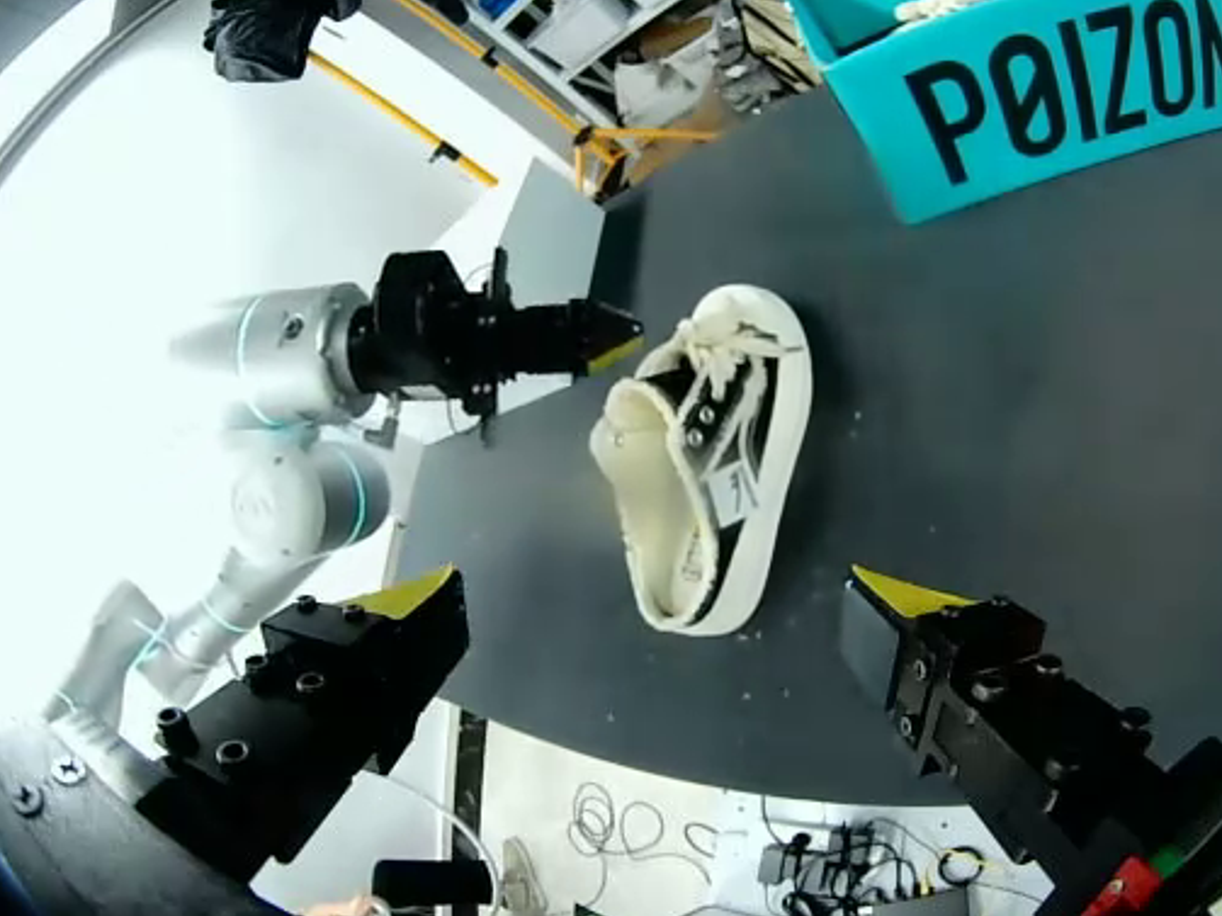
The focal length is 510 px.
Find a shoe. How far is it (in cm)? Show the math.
Position in the image: (693, 443)
Edges: (592, 429), (787, 480)
Size in pixels = √((787 − 592)² + (480 − 429)²) = 202 px
True size ≈ 13.0 cm
Distance = focal length × true size ÷ size in pixels = 510 × 13.0 ÷ 202 = 32.8 cm
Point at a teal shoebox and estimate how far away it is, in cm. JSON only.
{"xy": [1024, 88], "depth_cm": 22.2}
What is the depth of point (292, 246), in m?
1.38
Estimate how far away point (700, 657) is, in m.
0.32
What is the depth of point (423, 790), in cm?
129.2
